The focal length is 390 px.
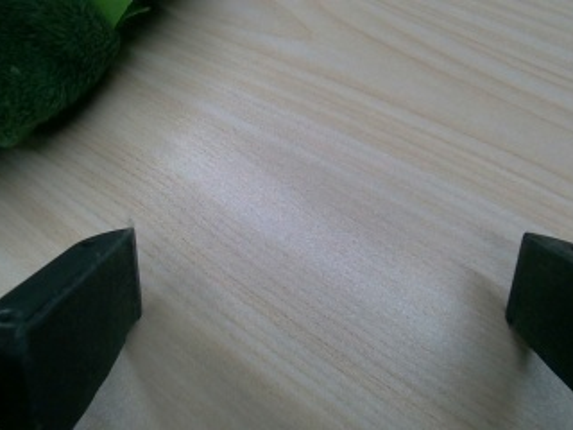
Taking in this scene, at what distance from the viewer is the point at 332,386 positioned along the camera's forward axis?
89 millimetres

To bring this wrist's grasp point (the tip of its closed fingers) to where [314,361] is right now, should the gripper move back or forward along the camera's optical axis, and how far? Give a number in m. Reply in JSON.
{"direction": "back", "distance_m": 0.020}

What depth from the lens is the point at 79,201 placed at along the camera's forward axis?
111 millimetres

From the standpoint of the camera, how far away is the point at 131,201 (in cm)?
11.2

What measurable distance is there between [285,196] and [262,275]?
2.4cm

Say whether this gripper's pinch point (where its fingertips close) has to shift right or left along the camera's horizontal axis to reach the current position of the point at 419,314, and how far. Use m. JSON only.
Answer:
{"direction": "right", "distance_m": 0.025}

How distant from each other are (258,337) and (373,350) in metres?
0.028

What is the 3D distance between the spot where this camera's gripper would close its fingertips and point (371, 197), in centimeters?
2.0

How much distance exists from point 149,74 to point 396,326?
0.374ft

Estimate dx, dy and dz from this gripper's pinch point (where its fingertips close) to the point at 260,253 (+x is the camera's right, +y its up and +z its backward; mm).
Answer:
(-15, -4, 8)

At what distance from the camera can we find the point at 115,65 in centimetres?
13.7

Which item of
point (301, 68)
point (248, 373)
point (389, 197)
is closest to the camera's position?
point (248, 373)

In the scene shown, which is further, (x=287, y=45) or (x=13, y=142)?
(x=287, y=45)

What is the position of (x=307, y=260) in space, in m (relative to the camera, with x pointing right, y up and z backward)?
(0.005, -0.012, -0.104)

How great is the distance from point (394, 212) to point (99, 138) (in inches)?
3.67

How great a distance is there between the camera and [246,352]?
0.093 metres

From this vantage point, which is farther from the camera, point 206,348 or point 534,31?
point 534,31

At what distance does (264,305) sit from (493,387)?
0.186ft

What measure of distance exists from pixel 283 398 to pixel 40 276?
5.7cm

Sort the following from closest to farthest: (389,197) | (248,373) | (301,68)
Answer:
(248,373) < (389,197) < (301,68)

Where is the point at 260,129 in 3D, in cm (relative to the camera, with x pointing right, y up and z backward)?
(-0.8, 2.7, -12.4)

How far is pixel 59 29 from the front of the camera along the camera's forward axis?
0.109 meters

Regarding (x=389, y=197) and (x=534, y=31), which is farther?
(x=534, y=31)

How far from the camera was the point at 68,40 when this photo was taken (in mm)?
112

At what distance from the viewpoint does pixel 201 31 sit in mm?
145

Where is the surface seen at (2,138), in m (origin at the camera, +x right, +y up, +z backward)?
(-0.078, 0.021, -0.106)

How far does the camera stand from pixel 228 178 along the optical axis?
4.54 inches
